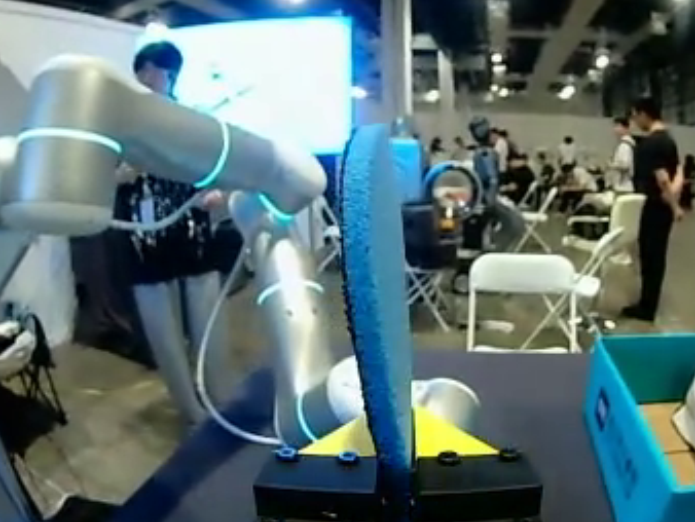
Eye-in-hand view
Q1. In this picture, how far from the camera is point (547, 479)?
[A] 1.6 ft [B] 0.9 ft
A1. A

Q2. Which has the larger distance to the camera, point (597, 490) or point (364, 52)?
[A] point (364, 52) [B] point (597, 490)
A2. A

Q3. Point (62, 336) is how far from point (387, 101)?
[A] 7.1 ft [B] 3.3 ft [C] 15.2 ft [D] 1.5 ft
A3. C

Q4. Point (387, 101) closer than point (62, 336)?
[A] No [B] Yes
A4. A

